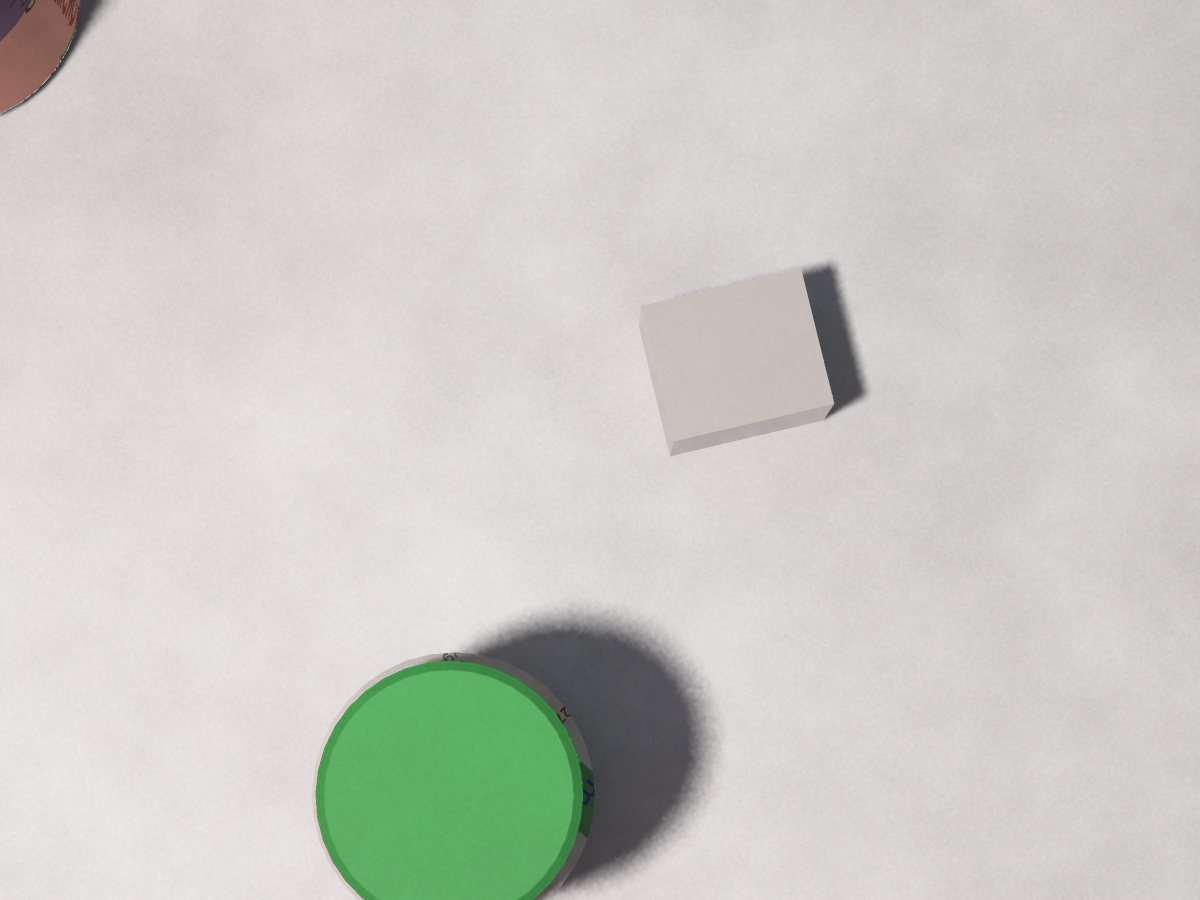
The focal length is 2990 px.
Input: Give me the depth of the jar @ (453,784).
Output: 62.0 cm, roughly.
Input: What depth does the camera see the block @ (735,362) at?
Output: That's 70.3 cm.
Input: Would you say the point at (515,726) lies more than 90 cm from where the camera is? (Y/N)
Output: N
Input: Work out how far the point at (466,734) is from the camera's viewpoint.
Output: I'd say 62.1 cm.
Input: Tell which is farther away: the point at (567,837) or the point at (30,684).
Output: The point at (30,684), by depth.
Input: Estimate how far the point at (1,22) lies from the block @ (735,362) in the physical scene.
Output: 18.7 cm
Input: What distance is there between the jar @ (453,784) and the point at (515,726)?
Output: My estimate is 1.8 cm.
Input: Quick one: depth of the point at (310,696)?
Output: 72.9 cm, roughly.
